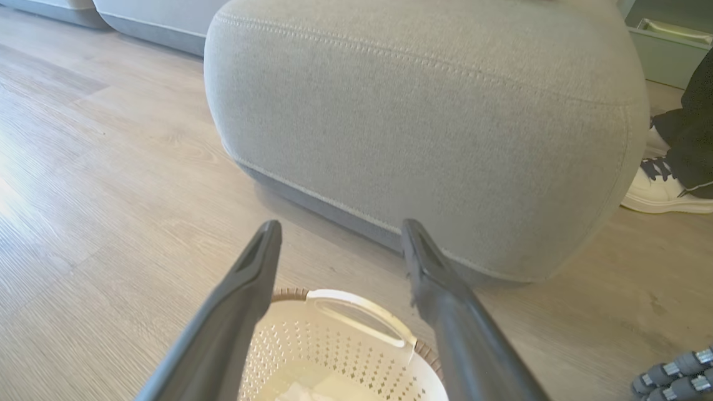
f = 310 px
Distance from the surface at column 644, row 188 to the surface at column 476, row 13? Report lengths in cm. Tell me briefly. Around 62 cm.
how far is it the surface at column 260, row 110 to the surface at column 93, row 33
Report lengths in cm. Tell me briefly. 145 cm
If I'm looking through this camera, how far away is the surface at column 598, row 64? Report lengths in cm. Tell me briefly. Looks like 28 cm.
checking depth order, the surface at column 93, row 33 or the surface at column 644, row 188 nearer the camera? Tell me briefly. I'd say the surface at column 644, row 188.
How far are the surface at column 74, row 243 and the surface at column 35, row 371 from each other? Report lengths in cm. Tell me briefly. They're about 22 cm apart.
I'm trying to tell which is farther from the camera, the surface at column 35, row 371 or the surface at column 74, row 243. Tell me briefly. I'd go with the surface at column 74, row 243.
